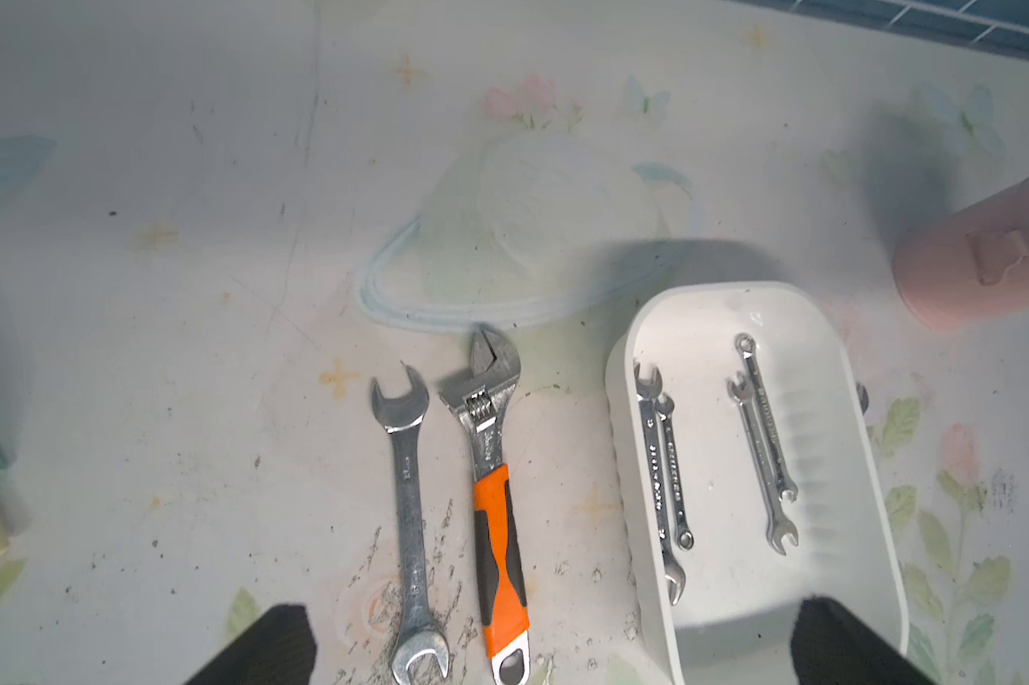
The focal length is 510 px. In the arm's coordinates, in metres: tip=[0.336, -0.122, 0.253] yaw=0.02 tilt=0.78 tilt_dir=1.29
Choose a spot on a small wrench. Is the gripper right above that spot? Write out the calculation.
Small wrench: pixel (787, 487)
Going straight down, the gripper lands at: (442, 509)
Offset right in the image: about 0.252 m
Offset up in the image: about 0.008 m
Image right, in the arm's axes = (cos(yaw), sin(yaw)) = (cos(0.02), sin(0.02)) = (1.000, 0.020)
Image up, in the arm's axes = (-sin(yaw), cos(yaw)) = (-0.020, 1.000)
Move = offset right * image right + offset up * image up = 0.252 * (1.000, 0.020) + 0.008 * (-0.020, 1.000) = (0.252, 0.013) m
New position = tip + move = (0.336, -0.122) + (0.252, 0.013) = (0.588, -0.109) m
Distance to move = sqrt(0.252^2 + 0.013^2) = 0.252 m
Lined up (within 0.02 m)? 0.252 >= 0.02, so no
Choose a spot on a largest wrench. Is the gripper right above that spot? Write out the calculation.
Largest wrench: pixel (478, 398)
Going straight down, the gripper lands at: (442, 509)
Offset right in the image: about 0.018 m
Offset up in the image: about 0.064 m
Image right, in the arm's axes = (cos(yaw), sin(yaw)) = (cos(0.02), sin(0.02)) = (1.000, 0.020)
Image up, in the arm's axes = (-sin(yaw), cos(yaw)) = (-0.020, 1.000)
Move = offset right * image right + offset up * image up = 0.018 * (1.000, 0.020) + 0.064 * (-0.020, 1.000) = (0.017, 0.064) m
New position = tip + move = (0.336, -0.122) + (0.017, 0.064) = (0.353, -0.058) m
Distance to move = sqrt(0.017^2 + 0.064^2) = 0.066 m
Lined up (within 0.02 m)? 0.066 >= 0.02, so no
